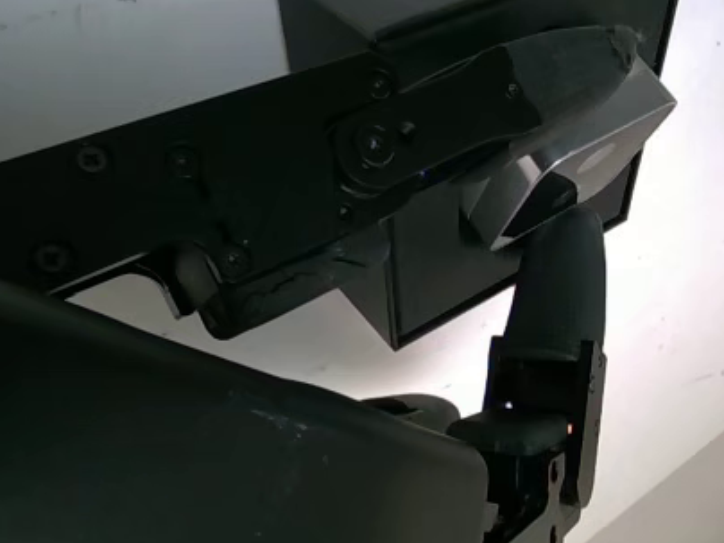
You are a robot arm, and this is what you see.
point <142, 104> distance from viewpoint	14.7cm.
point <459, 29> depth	12.7cm.
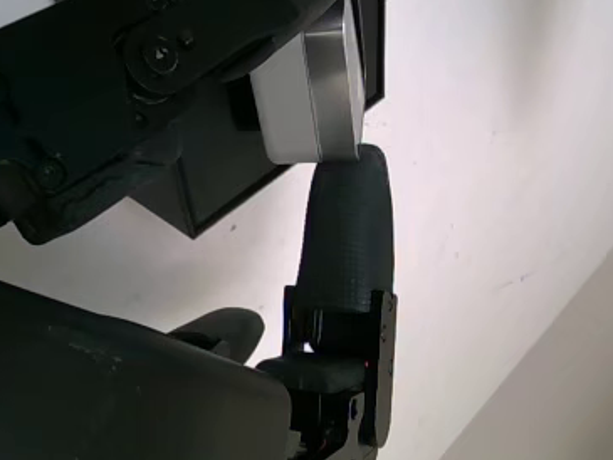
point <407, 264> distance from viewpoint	40.0cm.
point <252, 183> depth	18.6cm.
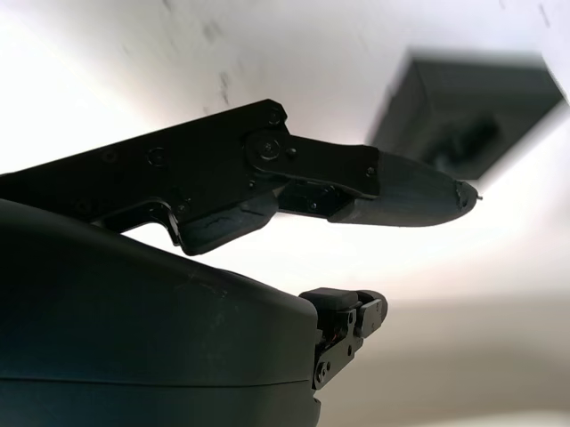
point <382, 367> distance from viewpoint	97.1cm.
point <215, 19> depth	17.3cm.
